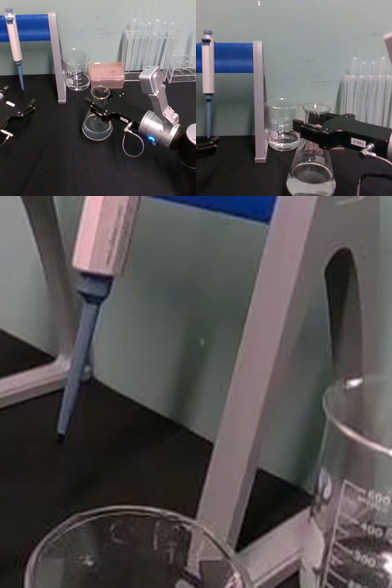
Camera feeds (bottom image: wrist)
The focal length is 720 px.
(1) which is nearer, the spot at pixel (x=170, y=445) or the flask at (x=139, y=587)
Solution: In the comparison between the spot at pixel (x=170, y=445) and the flask at (x=139, y=587), the closer to the camera is the flask at (x=139, y=587).
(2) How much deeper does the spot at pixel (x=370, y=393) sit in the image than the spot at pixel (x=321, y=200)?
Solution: The extra depth of the spot at pixel (x=370, y=393) over the spot at pixel (x=321, y=200) is 8.3 cm.
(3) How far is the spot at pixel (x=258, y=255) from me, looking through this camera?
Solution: The spot at pixel (x=258, y=255) sits 49.6 cm from the camera.
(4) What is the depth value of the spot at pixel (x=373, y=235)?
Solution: The spot at pixel (x=373, y=235) sits 36.7 cm from the camera.
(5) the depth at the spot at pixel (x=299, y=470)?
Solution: Along the camera's viewing axis, the spot at pixel (x=299, y=470) is 51.8 cm out.
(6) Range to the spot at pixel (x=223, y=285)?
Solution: The z-distance from the camera to the spot at pixel (x=223, y=285) is 52.5 cm.
